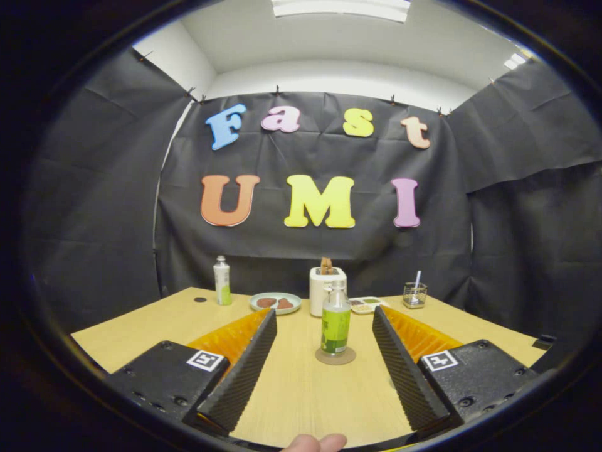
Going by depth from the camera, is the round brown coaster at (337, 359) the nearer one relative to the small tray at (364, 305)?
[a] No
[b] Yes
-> b
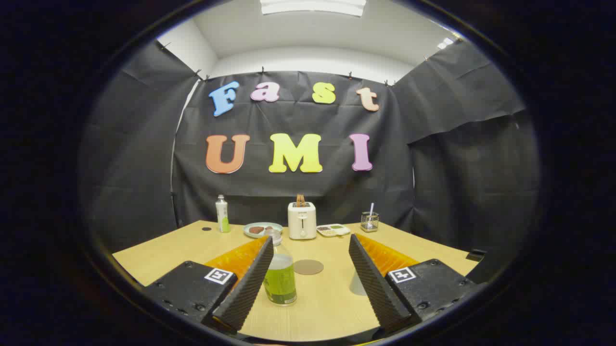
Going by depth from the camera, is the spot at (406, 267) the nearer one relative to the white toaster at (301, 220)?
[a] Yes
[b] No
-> a
